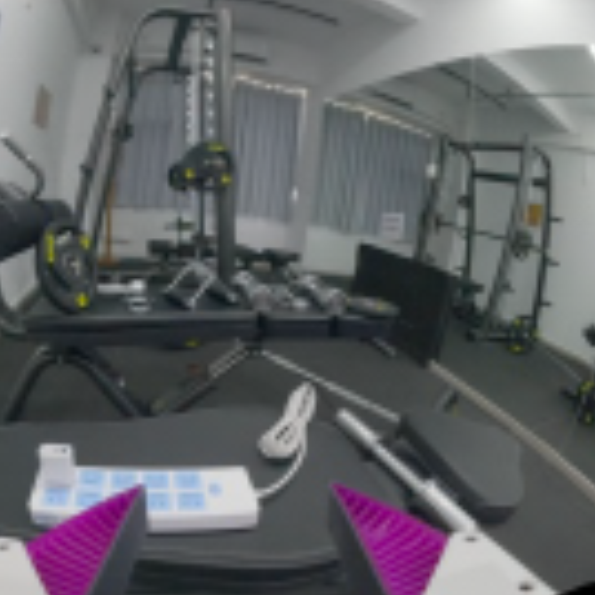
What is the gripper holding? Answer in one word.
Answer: Nothing
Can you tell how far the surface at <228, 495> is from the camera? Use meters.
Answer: That's 0.45 m.
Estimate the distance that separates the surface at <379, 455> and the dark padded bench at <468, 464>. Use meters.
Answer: 0.19 m or so.
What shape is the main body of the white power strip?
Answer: A long rectangle
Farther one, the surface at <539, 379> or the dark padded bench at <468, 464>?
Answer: That would be the surface at <539, 379>.
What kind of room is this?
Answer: A gym or weight room
